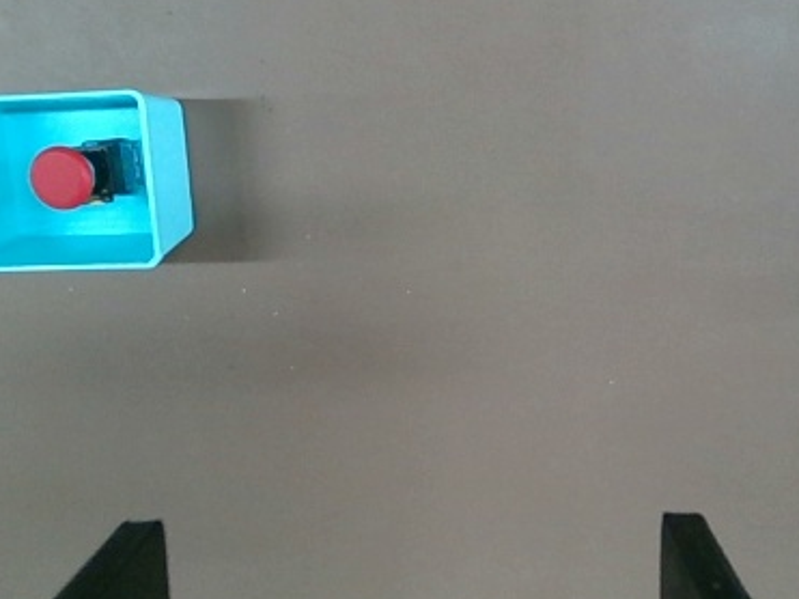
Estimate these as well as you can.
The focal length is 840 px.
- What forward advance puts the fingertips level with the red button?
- 334 mm.
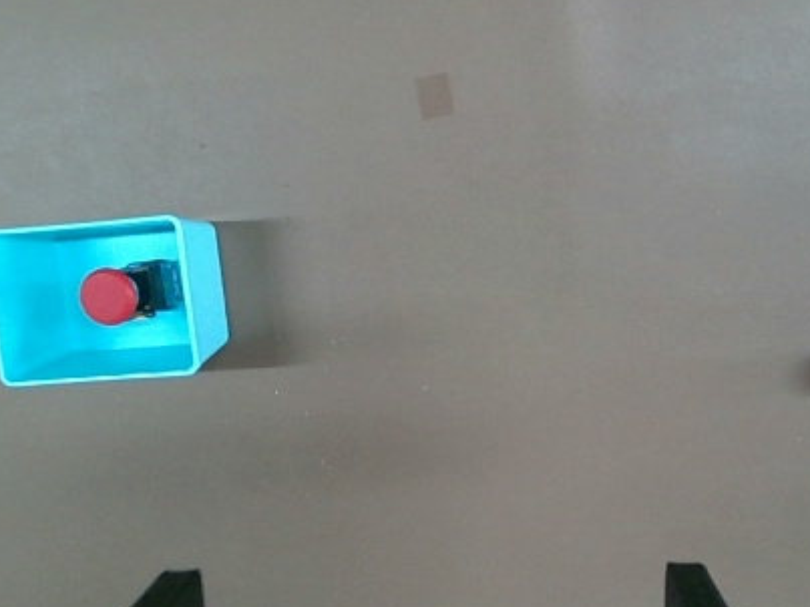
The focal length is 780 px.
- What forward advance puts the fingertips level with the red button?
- 350 mm.
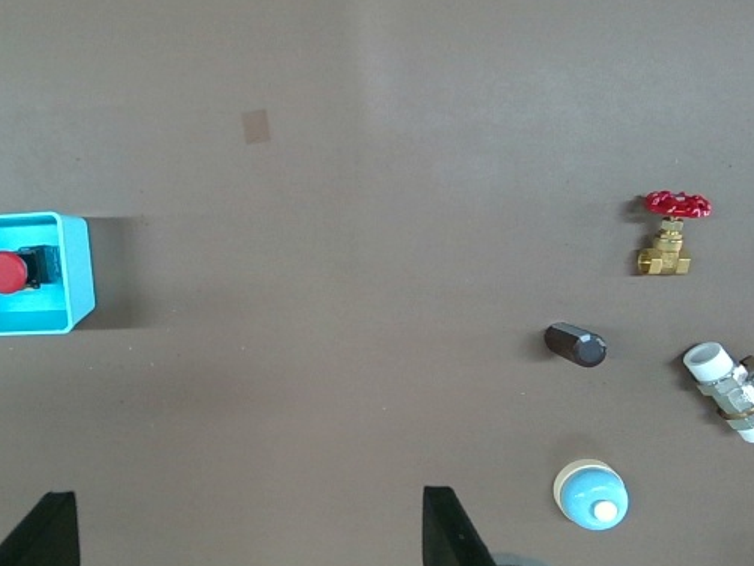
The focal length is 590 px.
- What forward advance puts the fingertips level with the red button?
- 344 mm.
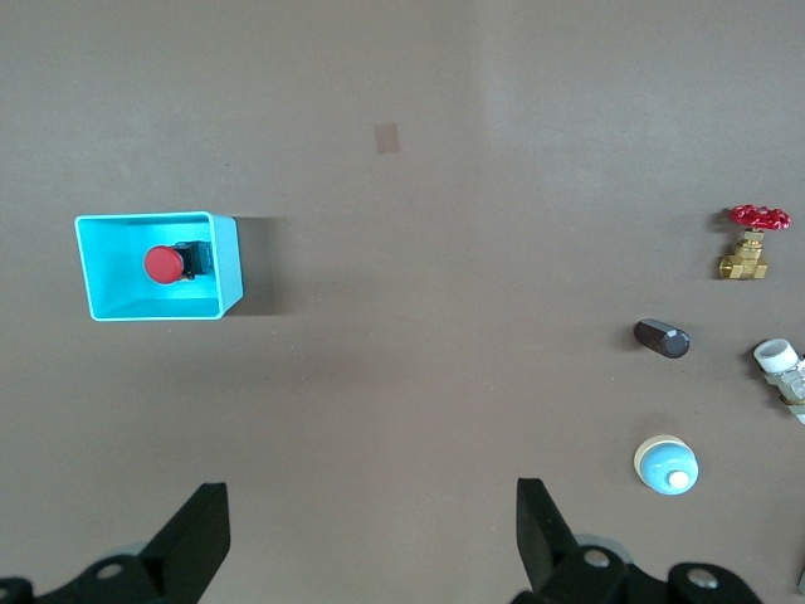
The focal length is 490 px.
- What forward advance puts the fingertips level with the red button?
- 320 mm.
